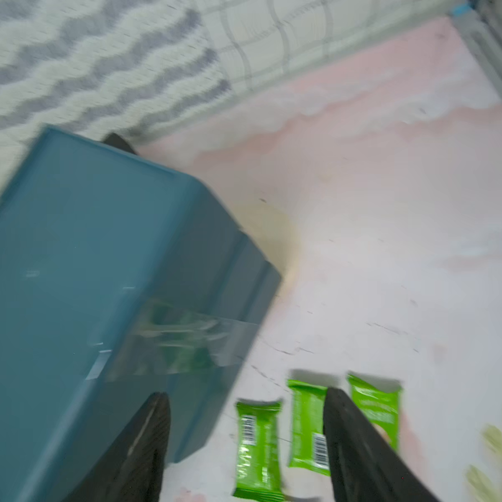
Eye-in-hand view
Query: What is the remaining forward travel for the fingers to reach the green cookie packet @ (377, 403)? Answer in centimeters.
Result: 11.9 centimeters.
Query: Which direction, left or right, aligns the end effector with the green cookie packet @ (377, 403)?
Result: Right.
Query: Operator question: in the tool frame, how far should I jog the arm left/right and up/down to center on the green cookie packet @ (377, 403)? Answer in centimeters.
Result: Right: 12.8 centimeters, down: 16.0 centimeters.
